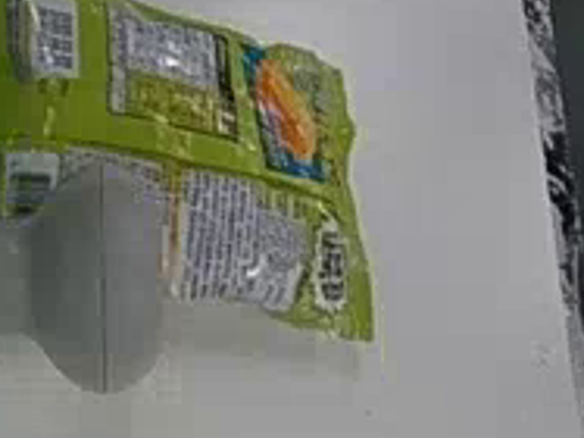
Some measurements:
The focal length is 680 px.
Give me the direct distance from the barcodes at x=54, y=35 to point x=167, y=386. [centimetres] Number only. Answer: 16.9
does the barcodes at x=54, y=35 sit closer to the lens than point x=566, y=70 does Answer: yes
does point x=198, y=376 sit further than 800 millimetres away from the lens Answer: no
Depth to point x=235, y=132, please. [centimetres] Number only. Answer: 32.0
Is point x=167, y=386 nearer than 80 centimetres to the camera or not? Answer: yes
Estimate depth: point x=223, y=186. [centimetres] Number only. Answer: 30.8
